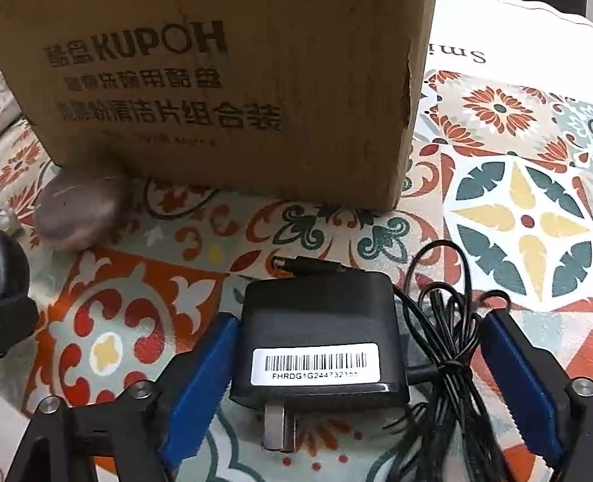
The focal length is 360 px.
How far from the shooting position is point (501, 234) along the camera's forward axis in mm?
146

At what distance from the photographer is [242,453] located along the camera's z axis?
0.11m

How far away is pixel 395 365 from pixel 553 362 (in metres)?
0.04

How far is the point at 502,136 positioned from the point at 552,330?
0.12 m

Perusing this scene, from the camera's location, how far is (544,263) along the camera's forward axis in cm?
13.4

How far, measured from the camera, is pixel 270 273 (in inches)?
5.84

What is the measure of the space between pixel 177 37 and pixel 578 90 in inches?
11.89

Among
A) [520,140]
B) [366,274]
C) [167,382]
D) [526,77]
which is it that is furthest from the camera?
[526,77]

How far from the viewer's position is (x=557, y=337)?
0.12m

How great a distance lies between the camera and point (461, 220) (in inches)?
6.03

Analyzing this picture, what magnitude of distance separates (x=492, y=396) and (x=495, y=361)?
0.03m

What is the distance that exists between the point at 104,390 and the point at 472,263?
167 mm

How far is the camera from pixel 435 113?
19.8 centimetres

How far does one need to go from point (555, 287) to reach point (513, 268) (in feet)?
0.07

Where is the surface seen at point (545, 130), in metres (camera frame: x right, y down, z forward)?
(0.161, -0.072, 0.184)

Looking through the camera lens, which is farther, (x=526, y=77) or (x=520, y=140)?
(x=526, y=77)

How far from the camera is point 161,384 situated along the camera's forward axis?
8.1cm

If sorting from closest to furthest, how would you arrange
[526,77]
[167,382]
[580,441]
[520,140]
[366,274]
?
[580,441] < [167,382] < [366,274] < [520,140] < [526,77]

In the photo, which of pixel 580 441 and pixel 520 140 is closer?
pixel 580 441

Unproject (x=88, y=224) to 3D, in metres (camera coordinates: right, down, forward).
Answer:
(-0.102, -0.006, 0.154)

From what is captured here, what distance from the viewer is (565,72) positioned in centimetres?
22.7

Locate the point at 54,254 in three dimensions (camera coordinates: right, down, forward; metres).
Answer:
(-0.139, 0.010, 0.169)

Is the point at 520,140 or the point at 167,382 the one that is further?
the point at 520,140
